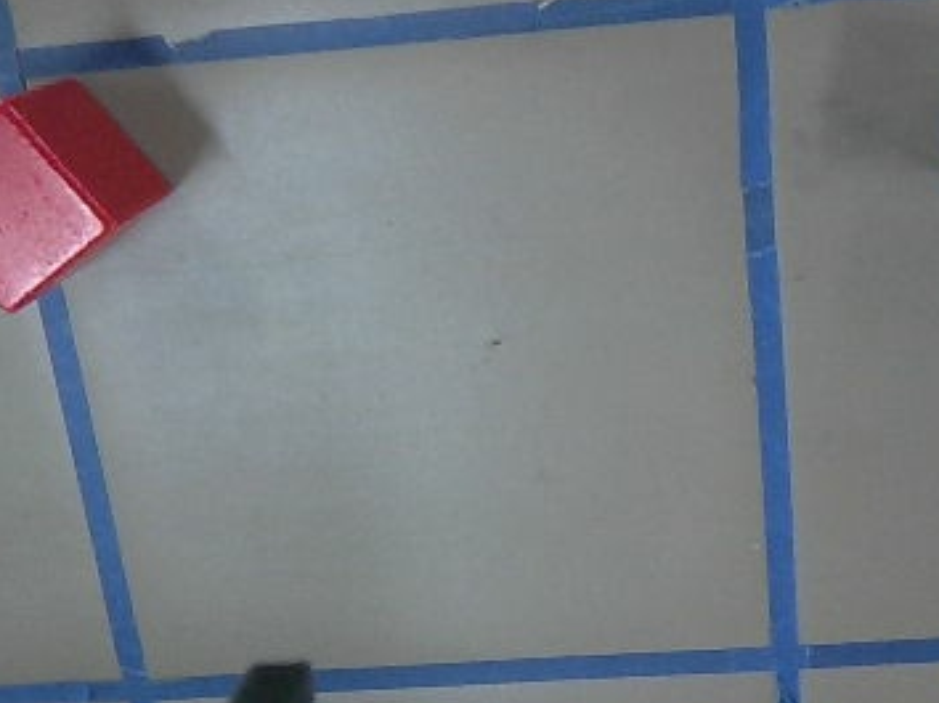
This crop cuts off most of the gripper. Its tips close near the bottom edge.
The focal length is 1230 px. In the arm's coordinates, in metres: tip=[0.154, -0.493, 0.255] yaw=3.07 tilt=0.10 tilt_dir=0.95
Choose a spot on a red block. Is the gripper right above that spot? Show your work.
Red block: at (46, 179)
Going straight down, the gripper lands at: (669, 259)
Offset right in the picture ≈ -0.185 m
Offset up in the picture ≈ 0.037 m
Picture right, in the arm's axes = (cos(yaw), sin(yaw)) = (cos(3.07), sin(3.07)) = (-0.997, 0.072)
Picture up, in the arm's axes = (-sin(yaw), cos(yaw)) = (-0.072, -0.997)
Move = offset right · picture right + offset up · picture up = -0.185 · (-0.997, 0.072) + 0.037 · (-0.072, -0.997) = (0.182, -0.050) m
Target = tip + move = (0.154, -0.493) + (0.182, -0.050) = (0.336, -0.543) m
Distance to move = √(0.182² + (-0.050)²) = 0.189 m
Lined up (within 0.02 m)? 0.189 ≥ 0.02, so no
